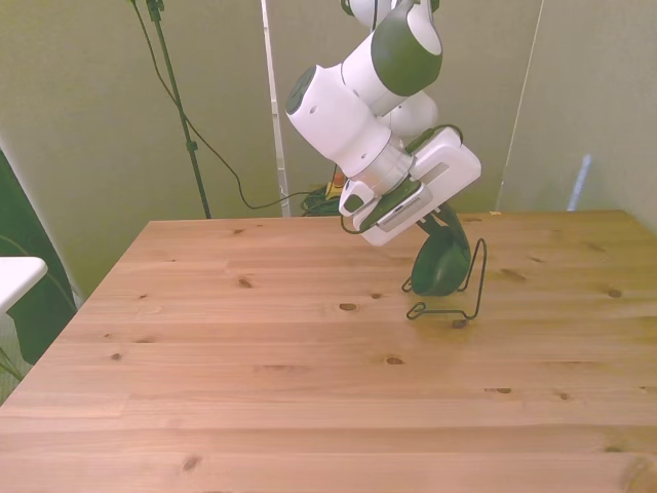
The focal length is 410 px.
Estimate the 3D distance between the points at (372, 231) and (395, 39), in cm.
26.4
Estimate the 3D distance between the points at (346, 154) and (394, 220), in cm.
13.5
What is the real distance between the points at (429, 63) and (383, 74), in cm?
5.6
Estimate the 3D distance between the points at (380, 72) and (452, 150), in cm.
13.4
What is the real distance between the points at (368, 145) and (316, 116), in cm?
7.4
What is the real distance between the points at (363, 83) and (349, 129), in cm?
7.3
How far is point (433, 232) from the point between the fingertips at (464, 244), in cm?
6.0
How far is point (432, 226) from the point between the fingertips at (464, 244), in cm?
6.9
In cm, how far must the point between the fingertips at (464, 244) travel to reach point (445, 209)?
8.3
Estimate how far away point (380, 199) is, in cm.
58.2
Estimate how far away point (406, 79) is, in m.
0.495
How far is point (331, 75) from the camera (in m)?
0.503
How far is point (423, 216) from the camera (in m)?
0.599
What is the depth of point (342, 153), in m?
0.522
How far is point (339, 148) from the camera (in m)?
0.516
